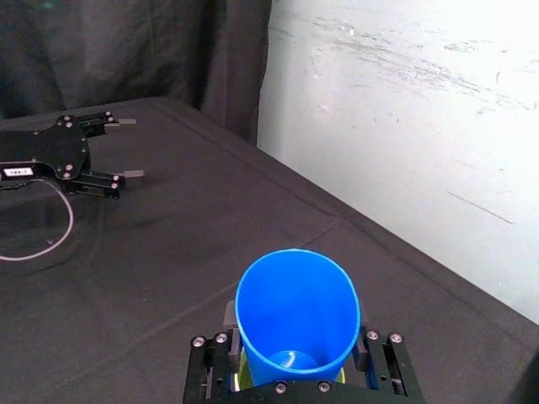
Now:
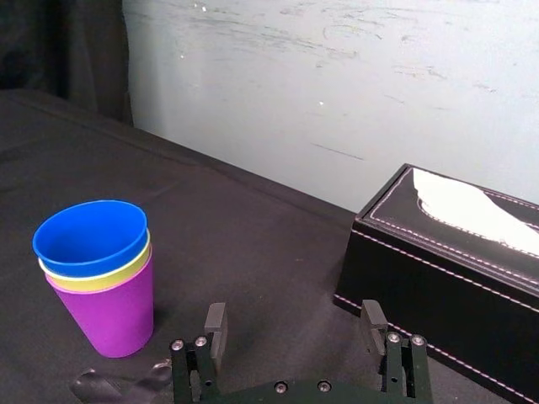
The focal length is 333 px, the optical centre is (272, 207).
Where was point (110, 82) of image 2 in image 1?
[242, 96]
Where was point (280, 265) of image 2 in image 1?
[441, 377]
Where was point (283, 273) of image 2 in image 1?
[445, 391]
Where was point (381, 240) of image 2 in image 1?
out of view
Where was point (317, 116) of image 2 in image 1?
[463, 165]
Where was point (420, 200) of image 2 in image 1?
out of view
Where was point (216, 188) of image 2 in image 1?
[358, 250]
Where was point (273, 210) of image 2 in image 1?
[424, 293]
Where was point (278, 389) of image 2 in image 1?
on the gripper
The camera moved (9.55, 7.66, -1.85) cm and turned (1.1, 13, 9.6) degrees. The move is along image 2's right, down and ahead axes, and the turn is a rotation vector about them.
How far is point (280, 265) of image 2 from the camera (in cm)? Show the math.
In image 1: (441, 377)
Lens distortion: small
With the camera's turn undone = (441, 377) rotated by (-1.1, -13, -9.6) degrees = (379, 347)
Parallax in x = 379 − 280 = 99 px
Pixels from centre = 379 − 272 = 107 px
Depth = (focal length × move right − pixels from centre × move ahead) ÷ parallax = (333 × 9.55 − 107 × (-1.85)) ÷ 99 = (3180.15 − (-197.95)) ÷ 99 = 3378.1 ÷ 99 = 34.1 cm
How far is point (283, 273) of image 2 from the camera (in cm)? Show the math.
In image 1: (445, 391)
Lens distortion: small
With the camera's turn undone = (445, 391) rotated by (-1.1, -13, -9.6) degrees = (385, 359)
Parallax in x = 385 − 283 = 102 px
Pixels from centre = 385 − 272 = 113 px
Depth = (focal length × move right − pixels from centre × move ahead) ÷ parallax = (333 × 9.55 − 113 × (-1.85)) ÷ 102 = (3180.15 − (-209.05)) ÷ 102 = 3389.2 ÷ 102 = 33.2 cm
